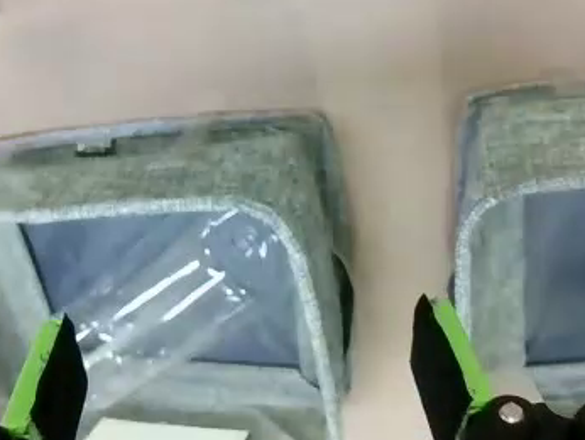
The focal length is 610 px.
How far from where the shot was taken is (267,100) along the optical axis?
368 millimetres

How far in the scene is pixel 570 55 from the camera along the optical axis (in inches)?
12.41

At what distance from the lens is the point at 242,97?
0.371m

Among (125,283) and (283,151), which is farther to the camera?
(125,283)

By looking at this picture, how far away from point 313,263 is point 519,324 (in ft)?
0.548

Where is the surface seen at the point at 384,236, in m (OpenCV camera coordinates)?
(0.059, 0.010, 0.391)

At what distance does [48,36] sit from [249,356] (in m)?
0.272

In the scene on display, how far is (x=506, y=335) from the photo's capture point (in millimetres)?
386

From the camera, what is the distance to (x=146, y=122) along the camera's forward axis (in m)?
0.392

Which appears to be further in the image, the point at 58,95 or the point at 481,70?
the point at 58,95

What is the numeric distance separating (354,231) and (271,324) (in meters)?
0.095

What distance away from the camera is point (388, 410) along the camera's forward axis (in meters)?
0.455

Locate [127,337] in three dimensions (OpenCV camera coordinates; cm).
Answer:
(-12.9, 9.5, 47.3)

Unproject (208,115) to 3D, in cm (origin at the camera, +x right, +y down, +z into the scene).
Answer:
(-5.2, -6.5, 38.1)

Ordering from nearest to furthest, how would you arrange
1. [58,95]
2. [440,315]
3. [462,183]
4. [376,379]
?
[440,315] → [462,183] → [58,95] → [376,379]

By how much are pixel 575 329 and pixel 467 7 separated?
21.9cm

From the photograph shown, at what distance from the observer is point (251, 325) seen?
440mm

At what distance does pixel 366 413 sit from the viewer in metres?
0.461

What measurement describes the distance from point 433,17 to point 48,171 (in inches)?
9.82

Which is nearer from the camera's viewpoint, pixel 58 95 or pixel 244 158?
pixel 244 158

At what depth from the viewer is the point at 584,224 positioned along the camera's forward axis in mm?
349

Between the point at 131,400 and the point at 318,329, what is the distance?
0.249m

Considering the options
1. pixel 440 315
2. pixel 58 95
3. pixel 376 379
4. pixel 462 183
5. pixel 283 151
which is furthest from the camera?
pixel 376 379
